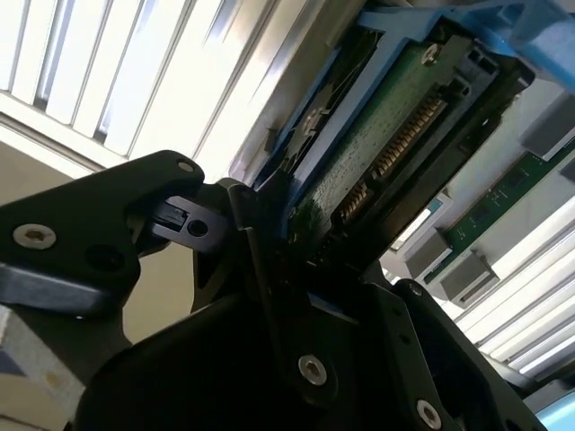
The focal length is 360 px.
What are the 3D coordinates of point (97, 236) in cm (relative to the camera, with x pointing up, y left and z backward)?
(-0.5, 3.9, -7.4)

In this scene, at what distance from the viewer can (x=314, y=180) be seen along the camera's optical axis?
0.129 m

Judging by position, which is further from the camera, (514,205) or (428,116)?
(514,205)

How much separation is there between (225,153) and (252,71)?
0.059m

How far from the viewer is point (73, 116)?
0.804ft

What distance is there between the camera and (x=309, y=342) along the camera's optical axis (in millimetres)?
72

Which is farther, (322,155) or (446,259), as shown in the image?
(446,259)

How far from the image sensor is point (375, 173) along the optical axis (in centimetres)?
10.2

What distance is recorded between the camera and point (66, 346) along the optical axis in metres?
0.060

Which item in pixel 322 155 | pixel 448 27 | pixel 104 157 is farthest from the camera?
pixel 104 157

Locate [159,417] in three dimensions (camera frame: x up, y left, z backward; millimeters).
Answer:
(-32, 20, -55)

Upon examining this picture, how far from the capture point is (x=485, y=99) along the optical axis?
0.286 ft

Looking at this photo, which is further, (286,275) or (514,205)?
(514,205)

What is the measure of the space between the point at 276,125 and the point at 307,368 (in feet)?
0.572

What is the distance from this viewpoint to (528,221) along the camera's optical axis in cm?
24.5

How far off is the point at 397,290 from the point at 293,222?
0.139 ft

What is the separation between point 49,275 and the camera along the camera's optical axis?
0.203 ft

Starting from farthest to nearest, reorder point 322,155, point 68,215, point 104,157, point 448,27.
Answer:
point 104,157
point 322,155
point 448,27
point 68,215

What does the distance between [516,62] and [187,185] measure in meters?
0.092

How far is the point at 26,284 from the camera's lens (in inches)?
2.41

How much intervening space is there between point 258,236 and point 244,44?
0.156 metres

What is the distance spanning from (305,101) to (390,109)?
9.2cm

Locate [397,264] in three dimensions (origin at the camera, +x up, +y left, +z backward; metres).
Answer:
(-0.040, -0.087, -0.277)
